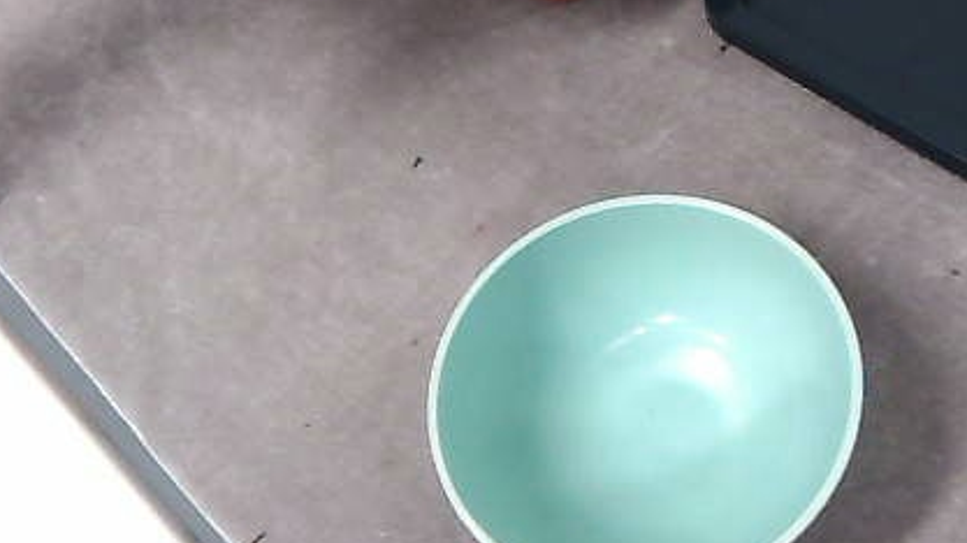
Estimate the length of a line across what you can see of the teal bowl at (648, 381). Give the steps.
Physical span: about 12.3 cm
Edges: (430, 399), (861, 399)
Span in the image = 861 - 430 = 431 px
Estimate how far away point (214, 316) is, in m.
0.415
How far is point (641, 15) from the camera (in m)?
0.400
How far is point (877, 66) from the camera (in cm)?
35.7
